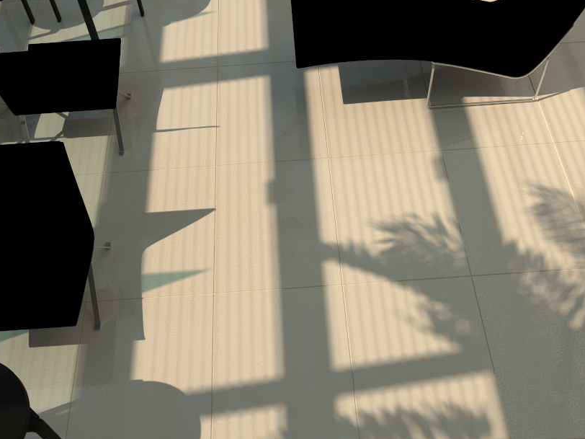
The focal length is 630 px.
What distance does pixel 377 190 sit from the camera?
4.51 meters

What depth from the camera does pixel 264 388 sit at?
353 centimetres

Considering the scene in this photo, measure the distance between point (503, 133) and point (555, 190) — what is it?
63 cm

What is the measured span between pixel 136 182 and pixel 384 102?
6.51 feet

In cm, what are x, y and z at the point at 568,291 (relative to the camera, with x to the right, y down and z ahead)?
(172, 44, 387)

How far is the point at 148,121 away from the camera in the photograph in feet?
16.7

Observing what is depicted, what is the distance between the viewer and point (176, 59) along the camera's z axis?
5.59 metres

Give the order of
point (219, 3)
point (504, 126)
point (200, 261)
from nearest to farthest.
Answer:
point (200, 261), point (504, 126), point (219, 3)

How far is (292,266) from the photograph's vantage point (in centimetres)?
411

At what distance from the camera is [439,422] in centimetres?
333

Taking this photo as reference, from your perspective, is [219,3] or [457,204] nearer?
[457,204]

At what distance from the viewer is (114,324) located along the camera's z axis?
3868 mm

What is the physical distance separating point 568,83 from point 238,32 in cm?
273

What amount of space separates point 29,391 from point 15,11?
12.9 feet

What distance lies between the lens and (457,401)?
3.41 m

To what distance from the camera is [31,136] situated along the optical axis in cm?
505

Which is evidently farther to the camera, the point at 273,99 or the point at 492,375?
the point at 273,99

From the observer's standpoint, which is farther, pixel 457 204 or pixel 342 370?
pixel 457 204

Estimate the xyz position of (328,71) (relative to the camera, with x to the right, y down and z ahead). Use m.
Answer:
(0.29, -1.17, 5.40)

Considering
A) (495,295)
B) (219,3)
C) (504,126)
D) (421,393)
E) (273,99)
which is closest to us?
(421,393)

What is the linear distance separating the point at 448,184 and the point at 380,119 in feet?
2.65

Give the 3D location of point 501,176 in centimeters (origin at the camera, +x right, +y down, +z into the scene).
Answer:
(147, -29, 454)

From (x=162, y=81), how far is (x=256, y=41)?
89 centimetres
